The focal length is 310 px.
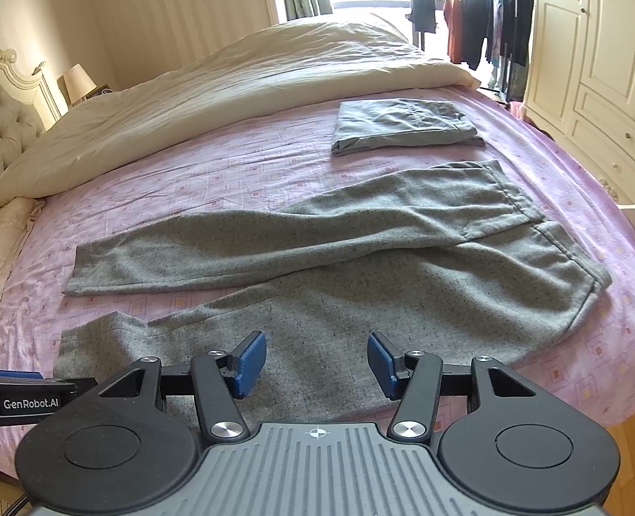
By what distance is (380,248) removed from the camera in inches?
14.62

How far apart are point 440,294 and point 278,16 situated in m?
2.181

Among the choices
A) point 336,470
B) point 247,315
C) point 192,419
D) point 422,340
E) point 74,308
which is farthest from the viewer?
point 74,308

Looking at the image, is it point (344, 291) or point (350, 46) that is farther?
point (350, 46)

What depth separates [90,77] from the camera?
1481 mm

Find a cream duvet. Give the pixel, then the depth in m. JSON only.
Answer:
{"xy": [236, 95], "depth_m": 0.770}

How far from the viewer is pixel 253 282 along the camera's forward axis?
1.298 feet

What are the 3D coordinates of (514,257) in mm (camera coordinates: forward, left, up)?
(347, -257, 3)

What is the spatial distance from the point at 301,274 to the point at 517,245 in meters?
0.297

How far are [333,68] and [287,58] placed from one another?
0.863 feet

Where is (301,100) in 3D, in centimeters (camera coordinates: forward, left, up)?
(76.7, 4.3, 42.9)

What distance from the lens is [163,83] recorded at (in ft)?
3.487

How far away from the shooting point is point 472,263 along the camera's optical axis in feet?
1.145

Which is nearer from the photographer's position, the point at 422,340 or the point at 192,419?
the point at 192,419

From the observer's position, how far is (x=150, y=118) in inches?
32.83

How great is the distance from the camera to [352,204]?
0.469m

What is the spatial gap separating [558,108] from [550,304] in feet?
6.080

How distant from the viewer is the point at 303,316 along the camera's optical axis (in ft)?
1.152
